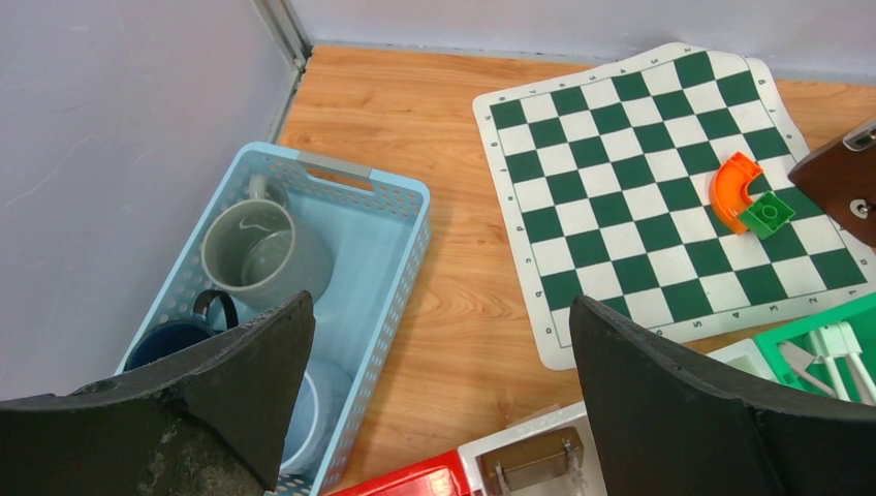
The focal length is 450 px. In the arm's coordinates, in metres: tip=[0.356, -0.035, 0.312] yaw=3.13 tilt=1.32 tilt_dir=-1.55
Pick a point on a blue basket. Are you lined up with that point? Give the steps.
Blue basket: at (369, 222)
Spot straight below the gripper: (479, 400)
Error right in the image ≈ -0.117 m
Error up in the image ≈ 0.187 m
Image right, in the arm's axes = (cos(yaw), sin(yaw)) = (cos(3.13), sin(3.13)) = (-1.000, 0.012)
Image up, in the arm's axes = (-sin(yaw), cos(yaw)) = (-0.012, -1.000)
Move = error right * image right + error up * image up = -0.117 * (-1.000, 0.012) + 0.187 * (-0.012, -1.000) = (0.115, -0.188) m
Goal = tip + move = (0.356, -0.035) + (0.115, -0.188) = (0.471, -0.223) m
Length of the move = sqrt(0.115^2 + (-0.188)^2) = 0.220 m
Lined up (within 0.02 m)? 0.220 >= 0.02, so no
